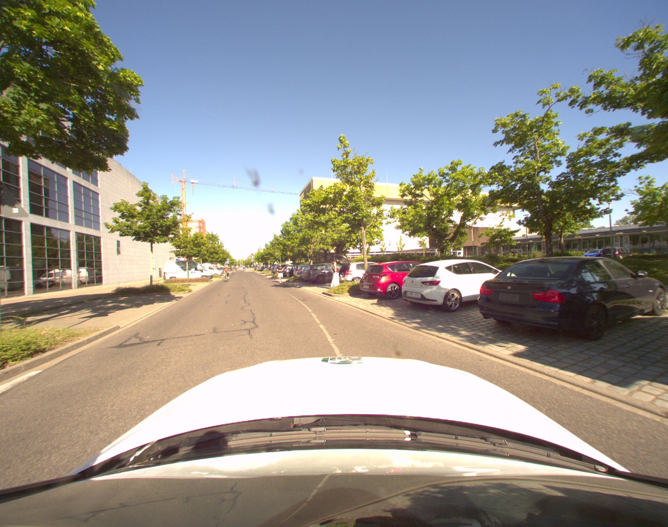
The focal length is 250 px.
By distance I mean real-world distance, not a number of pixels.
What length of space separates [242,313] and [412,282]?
5604 millimetres

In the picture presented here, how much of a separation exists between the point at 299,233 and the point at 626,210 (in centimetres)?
2942

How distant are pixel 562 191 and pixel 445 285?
12.5 m

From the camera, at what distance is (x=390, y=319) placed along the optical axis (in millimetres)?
7015

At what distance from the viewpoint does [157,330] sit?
6677 millimetres

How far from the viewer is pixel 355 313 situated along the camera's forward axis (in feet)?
26.2

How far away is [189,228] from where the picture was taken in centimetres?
2805

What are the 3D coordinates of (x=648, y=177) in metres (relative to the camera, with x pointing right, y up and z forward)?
(25.15, 6.75, 20.29)

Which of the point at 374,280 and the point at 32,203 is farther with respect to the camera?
the point at 32,203

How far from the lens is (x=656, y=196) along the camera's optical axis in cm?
2018

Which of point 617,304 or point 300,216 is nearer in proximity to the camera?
point 617,304

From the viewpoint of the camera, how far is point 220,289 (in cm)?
1899

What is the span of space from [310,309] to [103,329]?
18.7ft

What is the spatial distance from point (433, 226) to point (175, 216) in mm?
18749

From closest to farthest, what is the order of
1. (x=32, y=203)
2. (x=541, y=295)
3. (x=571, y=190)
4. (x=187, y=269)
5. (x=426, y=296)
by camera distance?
(x=541, y=295) < (x=426, y=296) < (x=571, y=190) < (x=32, y=203) < (x=187, y=269)

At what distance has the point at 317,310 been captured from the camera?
8.42 m

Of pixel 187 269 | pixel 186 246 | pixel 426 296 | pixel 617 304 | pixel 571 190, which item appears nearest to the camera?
pixel 617 304

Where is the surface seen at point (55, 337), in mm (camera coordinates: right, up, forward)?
(-5973, -1578, 5262)

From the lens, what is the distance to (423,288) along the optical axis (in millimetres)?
7273

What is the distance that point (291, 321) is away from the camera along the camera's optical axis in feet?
22.8

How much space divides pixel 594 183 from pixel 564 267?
11717 mm

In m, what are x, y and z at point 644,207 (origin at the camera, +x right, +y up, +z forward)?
(25.82, 4.58, 21.11)

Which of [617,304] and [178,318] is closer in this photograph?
[617,304]
